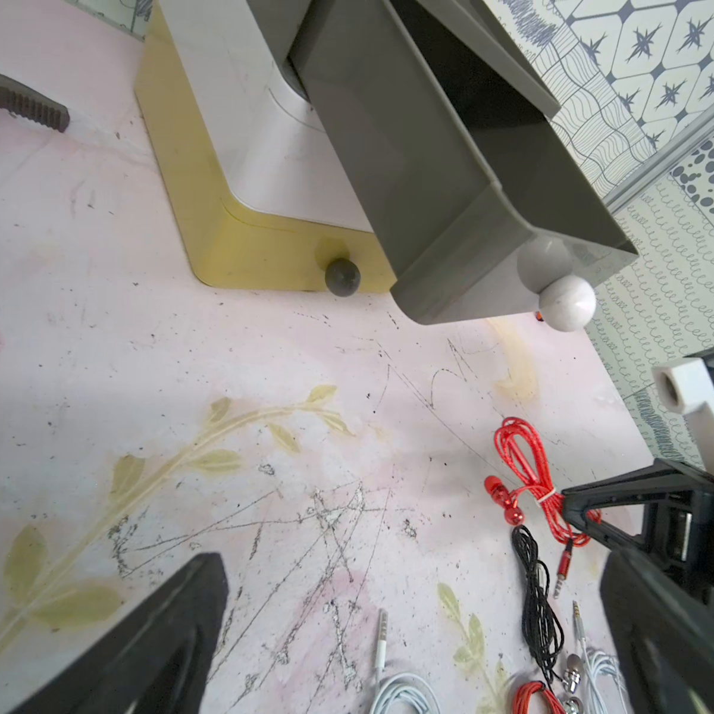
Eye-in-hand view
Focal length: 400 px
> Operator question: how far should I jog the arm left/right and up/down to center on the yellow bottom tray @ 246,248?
0.110 meters left, 0.024 meters up.
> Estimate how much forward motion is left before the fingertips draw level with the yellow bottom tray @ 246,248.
Roughly 0.200 meters.
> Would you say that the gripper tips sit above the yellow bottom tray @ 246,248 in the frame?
No.
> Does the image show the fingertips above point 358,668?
Yes.
